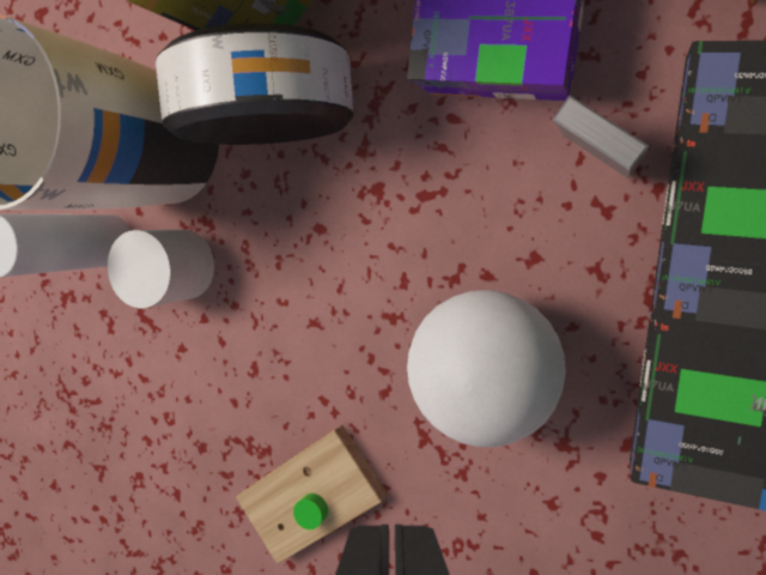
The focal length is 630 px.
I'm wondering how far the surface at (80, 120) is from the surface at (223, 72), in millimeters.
62

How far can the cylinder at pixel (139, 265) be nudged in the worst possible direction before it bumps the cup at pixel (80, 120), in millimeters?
12

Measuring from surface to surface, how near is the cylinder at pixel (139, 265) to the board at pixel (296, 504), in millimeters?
106

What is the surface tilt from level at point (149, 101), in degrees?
88

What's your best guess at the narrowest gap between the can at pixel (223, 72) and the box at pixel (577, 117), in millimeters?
88

